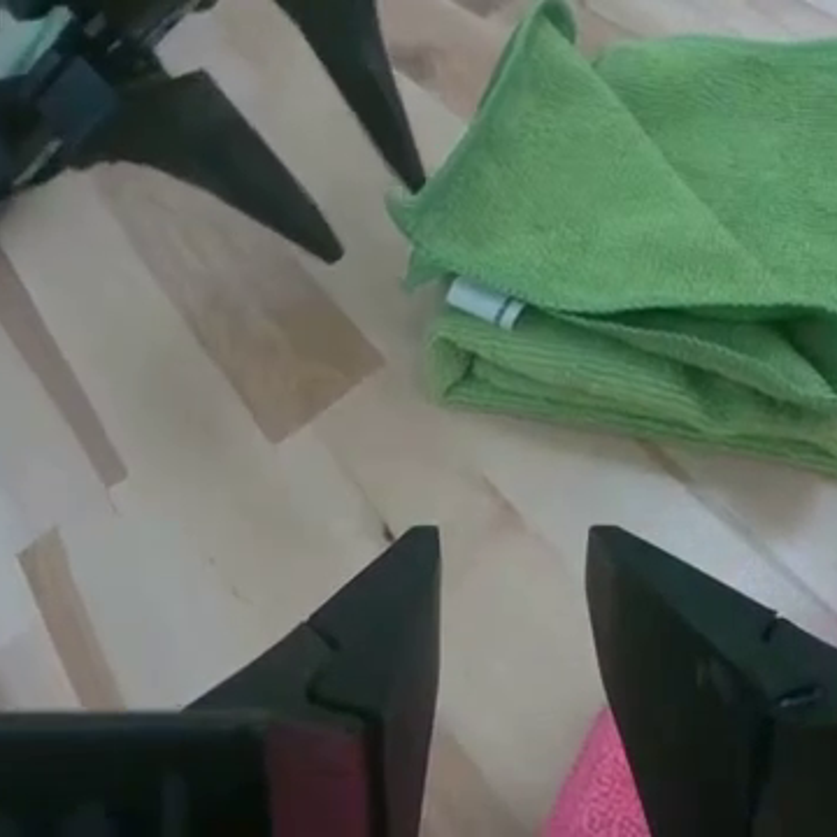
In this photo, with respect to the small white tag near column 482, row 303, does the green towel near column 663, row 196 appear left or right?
right
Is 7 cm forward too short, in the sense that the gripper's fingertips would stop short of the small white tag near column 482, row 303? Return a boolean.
true
